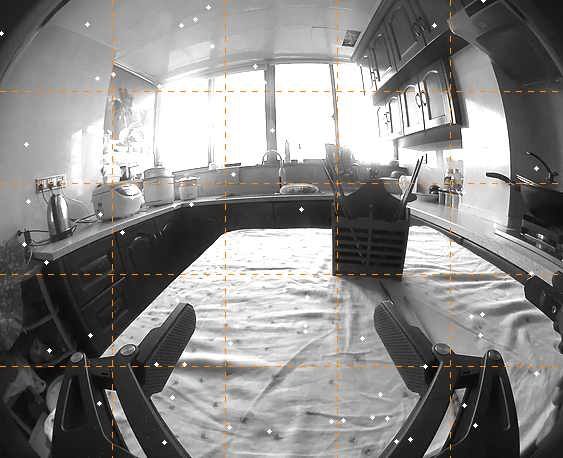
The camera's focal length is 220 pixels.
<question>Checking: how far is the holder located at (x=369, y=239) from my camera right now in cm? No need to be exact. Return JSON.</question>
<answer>{"value_cm": 37}</answer>
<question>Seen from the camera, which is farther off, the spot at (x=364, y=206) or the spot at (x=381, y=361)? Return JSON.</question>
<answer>{"value": "spot at (x=364, y=206)"}</answer>
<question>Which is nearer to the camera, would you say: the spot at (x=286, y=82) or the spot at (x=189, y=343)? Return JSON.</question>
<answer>{"value": "spot at (x=189, y=343)"}</answer>
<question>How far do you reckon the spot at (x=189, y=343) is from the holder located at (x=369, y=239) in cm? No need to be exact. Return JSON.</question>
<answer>{"value_cm": 33}</answer>
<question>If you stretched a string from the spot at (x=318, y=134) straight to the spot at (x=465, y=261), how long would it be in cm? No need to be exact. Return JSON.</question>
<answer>{"value_cm": 193}</answer>
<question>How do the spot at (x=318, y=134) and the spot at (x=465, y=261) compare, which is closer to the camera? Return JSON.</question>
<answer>{"value": "spot at (x=465, y=261)"}</answer>
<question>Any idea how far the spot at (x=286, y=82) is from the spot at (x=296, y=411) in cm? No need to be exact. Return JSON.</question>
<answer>{"value_cm": 247}</answer>
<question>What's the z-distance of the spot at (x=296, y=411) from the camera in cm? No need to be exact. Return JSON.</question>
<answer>{"value_cm": 15}</answer>
